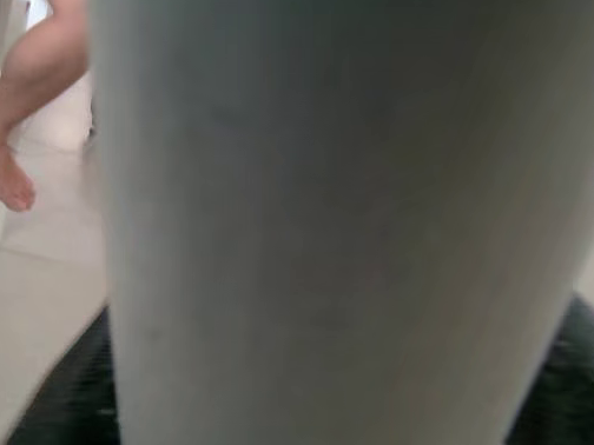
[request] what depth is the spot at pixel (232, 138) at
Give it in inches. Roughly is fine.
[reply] 2 in
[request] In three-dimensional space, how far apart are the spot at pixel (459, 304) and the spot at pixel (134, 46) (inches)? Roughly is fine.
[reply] 2 in
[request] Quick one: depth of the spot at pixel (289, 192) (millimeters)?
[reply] 50 mm
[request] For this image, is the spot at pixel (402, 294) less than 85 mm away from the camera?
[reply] Yes
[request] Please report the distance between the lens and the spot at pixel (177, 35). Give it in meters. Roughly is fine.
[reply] 0.05 m
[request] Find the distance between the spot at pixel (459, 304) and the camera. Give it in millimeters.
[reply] 54 mm
